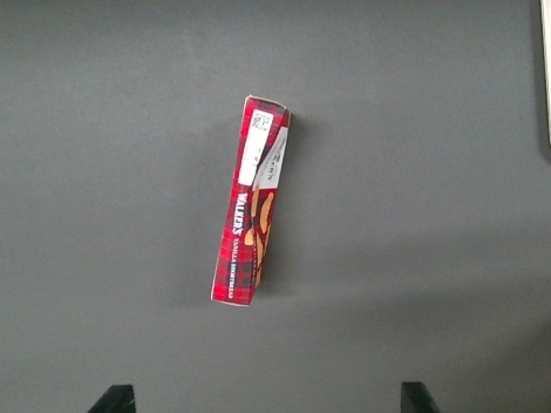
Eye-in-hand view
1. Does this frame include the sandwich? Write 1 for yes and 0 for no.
0
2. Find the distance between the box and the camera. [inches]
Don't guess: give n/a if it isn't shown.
18.7in
